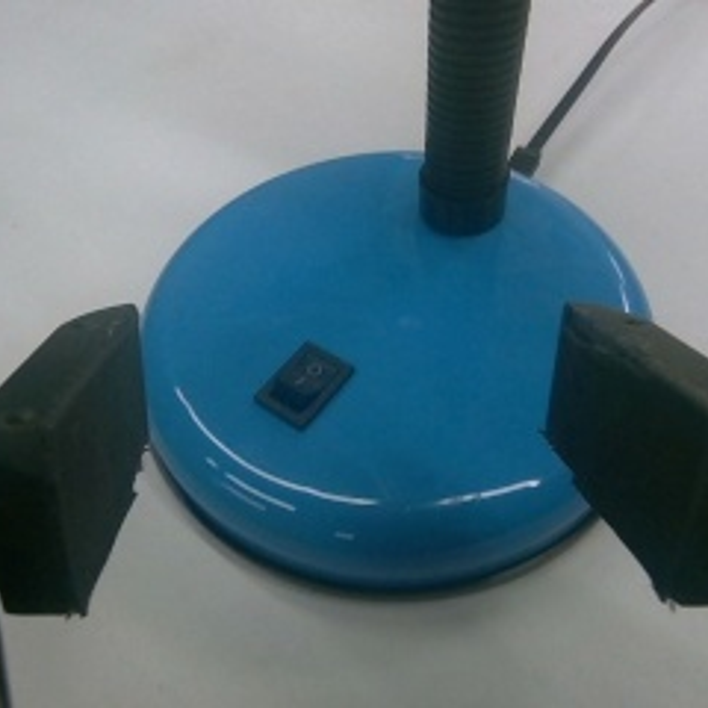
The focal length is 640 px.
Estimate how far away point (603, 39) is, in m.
0.268
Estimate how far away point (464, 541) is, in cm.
13.7
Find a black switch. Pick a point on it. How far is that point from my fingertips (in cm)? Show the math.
Where the fingertips would meet: at (353, 391), depth ≈ 11.2 cm
Black switch: at (314, 373), depth ≈ 15.7 cm
Forward = object depth - fingertip depth = 15.7 - 11.2 = 4.5 cm
Right of the fingertips ≈ -0.6 cm
Down from the fingertips ≈ -0.2 cm
Total distance = √(forward² + right² + down²) = √(4.5² + (-0.6)² + (-0.2)²) = 4.5 cm
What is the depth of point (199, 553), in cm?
15.9
